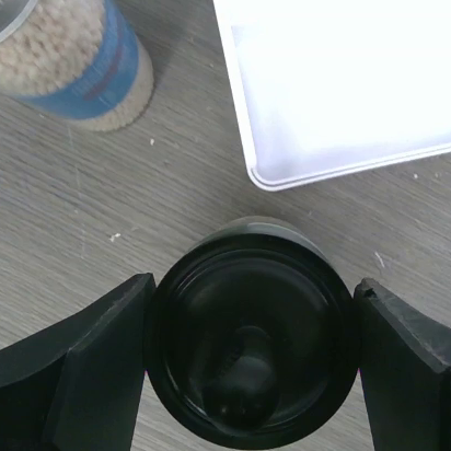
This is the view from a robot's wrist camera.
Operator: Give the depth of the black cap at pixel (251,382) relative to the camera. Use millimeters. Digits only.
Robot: 93
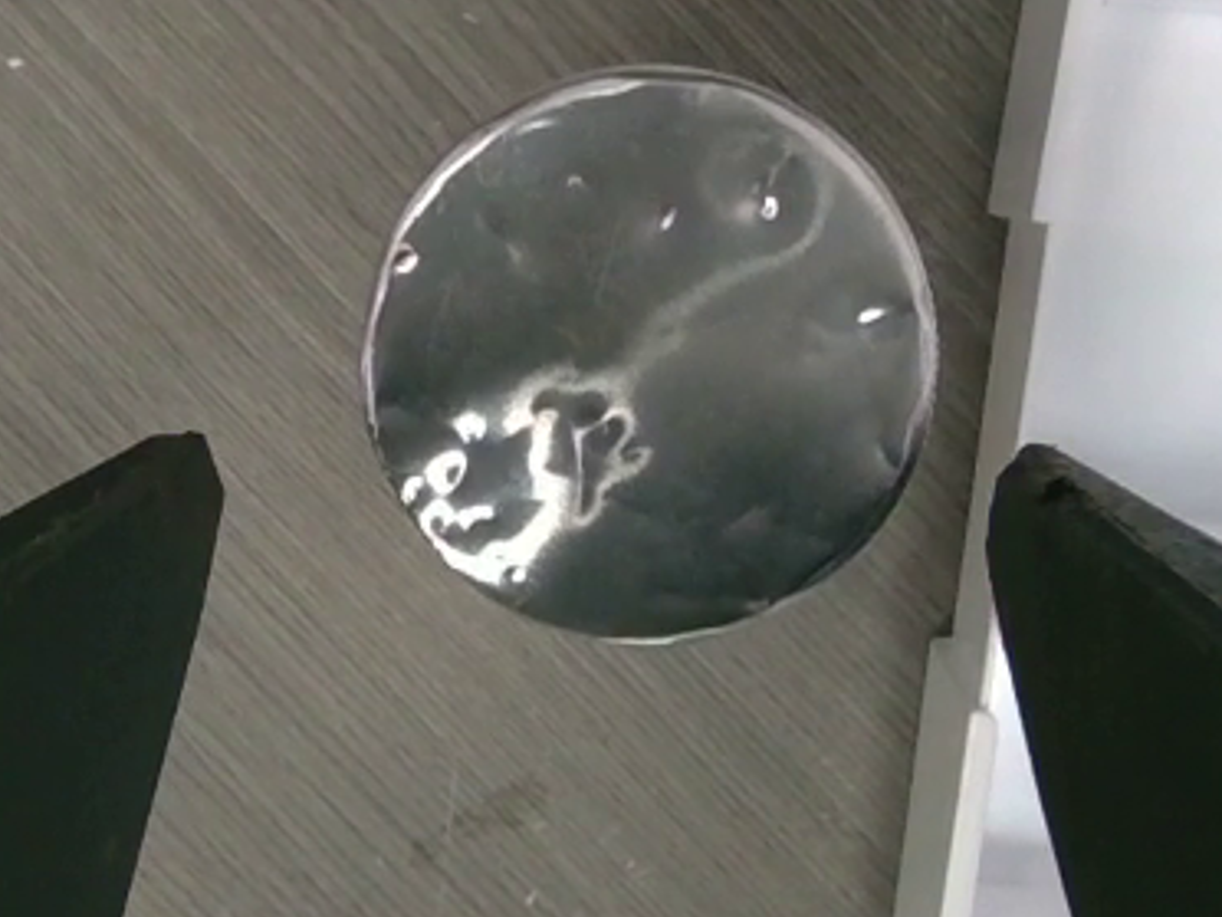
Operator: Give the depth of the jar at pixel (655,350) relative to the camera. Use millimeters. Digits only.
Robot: 138
